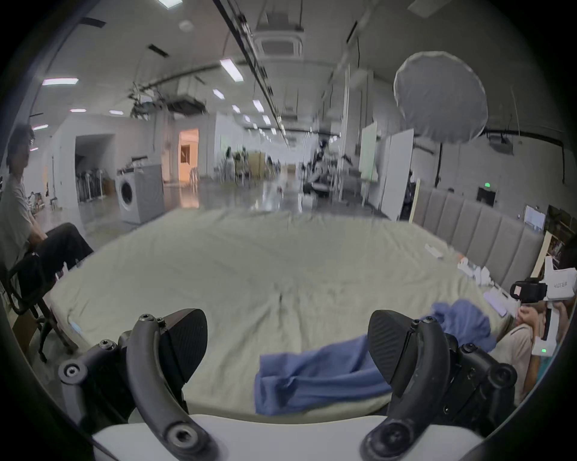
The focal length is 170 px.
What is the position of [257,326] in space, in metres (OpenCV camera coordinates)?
(-0.073, 0.224, 0.358)

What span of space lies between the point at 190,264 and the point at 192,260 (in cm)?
2.7

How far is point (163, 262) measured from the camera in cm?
54.7

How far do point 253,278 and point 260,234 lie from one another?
15.87 inches

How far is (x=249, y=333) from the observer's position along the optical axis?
1.102 feet

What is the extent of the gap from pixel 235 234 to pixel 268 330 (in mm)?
621

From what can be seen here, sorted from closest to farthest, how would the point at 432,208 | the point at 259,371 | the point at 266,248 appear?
the point at 259,371 → the point at 266,248 → the point at 432,208

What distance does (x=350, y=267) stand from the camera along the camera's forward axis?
658mm

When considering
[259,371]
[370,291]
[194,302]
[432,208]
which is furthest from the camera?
[432,208]

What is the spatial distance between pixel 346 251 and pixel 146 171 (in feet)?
8.72

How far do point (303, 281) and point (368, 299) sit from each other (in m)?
0.22

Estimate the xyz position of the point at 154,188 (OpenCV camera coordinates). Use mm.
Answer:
(-2006, -643, 1993)

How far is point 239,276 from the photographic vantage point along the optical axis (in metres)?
0.54

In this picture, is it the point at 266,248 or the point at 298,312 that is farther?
the point at 266,248

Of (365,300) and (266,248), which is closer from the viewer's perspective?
(365,300)

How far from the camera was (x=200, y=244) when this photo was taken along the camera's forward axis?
73.0 cm

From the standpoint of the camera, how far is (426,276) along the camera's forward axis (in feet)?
1.94

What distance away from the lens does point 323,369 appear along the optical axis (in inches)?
10.45

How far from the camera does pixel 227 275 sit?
0.53 meters

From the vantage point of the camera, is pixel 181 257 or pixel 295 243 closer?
pixel 181 257

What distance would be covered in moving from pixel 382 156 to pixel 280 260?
420.7cm

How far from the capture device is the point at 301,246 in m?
0.81

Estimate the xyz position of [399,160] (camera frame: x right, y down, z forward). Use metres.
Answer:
(2.189, -1.401, 2.732)
